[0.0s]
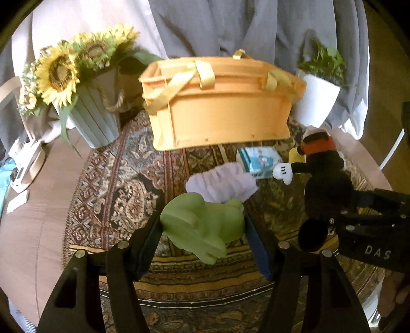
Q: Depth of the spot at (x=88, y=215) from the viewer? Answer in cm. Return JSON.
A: {"result_cm": 20.0}
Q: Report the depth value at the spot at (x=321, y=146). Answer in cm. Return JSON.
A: {"result_cm": 13.3}
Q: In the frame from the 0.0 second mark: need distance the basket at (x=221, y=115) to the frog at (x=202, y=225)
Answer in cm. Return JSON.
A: {"result_cm": 21.7}
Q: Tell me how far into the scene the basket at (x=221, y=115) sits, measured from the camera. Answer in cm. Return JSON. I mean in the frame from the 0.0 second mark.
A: {"result_cm": 25.8}
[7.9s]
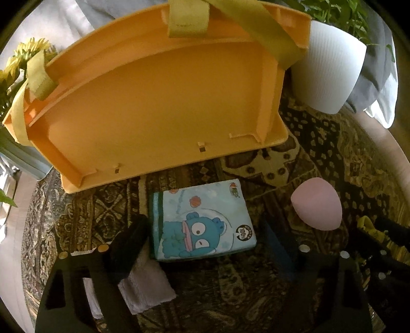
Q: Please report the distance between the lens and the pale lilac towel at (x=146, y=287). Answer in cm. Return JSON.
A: {"result_cm": 7.4}
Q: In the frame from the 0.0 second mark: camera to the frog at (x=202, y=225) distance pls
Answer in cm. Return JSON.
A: {"result_cm": 8.8}
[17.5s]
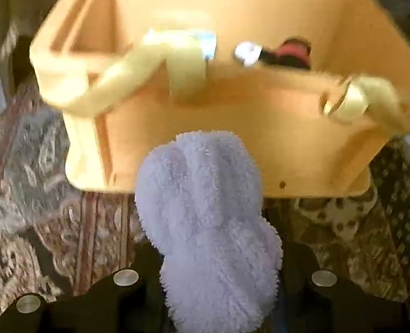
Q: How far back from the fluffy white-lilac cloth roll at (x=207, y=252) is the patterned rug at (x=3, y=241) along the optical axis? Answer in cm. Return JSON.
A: {"result_cm": 16.1}
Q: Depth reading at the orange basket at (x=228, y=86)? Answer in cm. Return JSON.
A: {"result_cm": 18.1}
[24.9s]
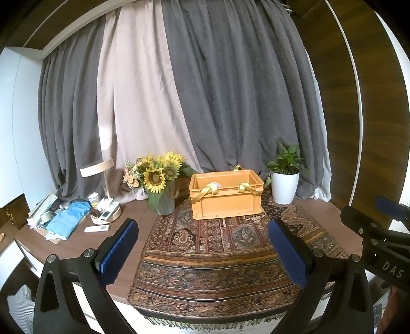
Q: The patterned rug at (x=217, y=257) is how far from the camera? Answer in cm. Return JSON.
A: {"result_cm": 43.5}
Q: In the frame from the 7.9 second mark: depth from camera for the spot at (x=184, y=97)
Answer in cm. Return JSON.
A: {"result_cm": 10.8}
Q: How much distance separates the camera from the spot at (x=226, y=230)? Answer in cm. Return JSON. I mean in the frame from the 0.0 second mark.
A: {"result_cm": 9.5}
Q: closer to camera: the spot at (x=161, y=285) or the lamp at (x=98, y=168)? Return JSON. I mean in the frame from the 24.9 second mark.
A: {"result": "spot at (x=161, y=285)"}
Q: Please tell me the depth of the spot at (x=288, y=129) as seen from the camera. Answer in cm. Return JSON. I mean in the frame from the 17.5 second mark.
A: {"result_cm": 23.1}
